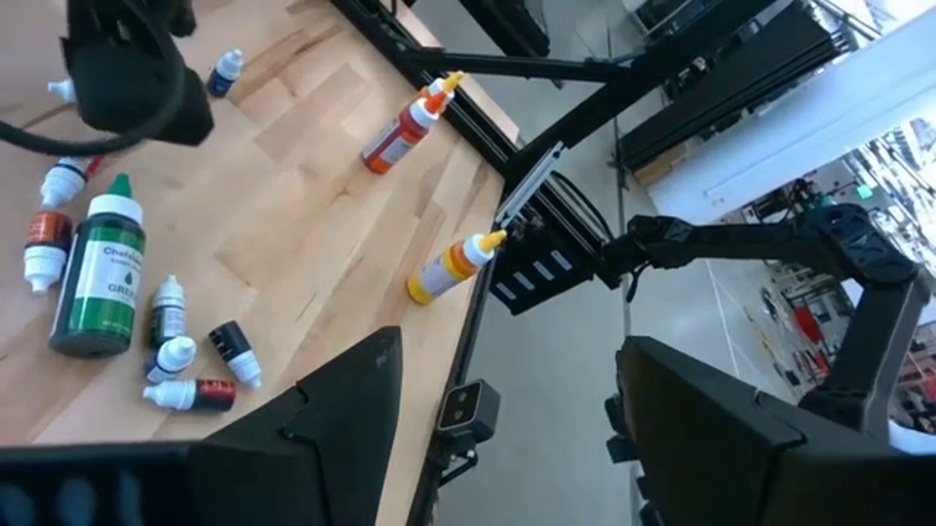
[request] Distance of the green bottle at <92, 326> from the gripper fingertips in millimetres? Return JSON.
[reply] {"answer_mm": 251}
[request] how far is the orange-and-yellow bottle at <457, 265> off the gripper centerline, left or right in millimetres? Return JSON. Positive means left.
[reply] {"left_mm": 25}
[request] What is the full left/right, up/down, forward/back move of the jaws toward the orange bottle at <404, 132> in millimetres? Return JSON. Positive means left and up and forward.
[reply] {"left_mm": 80, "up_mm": 22, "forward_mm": 400}
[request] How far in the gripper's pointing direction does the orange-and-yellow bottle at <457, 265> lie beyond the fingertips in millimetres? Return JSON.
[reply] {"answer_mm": 318}
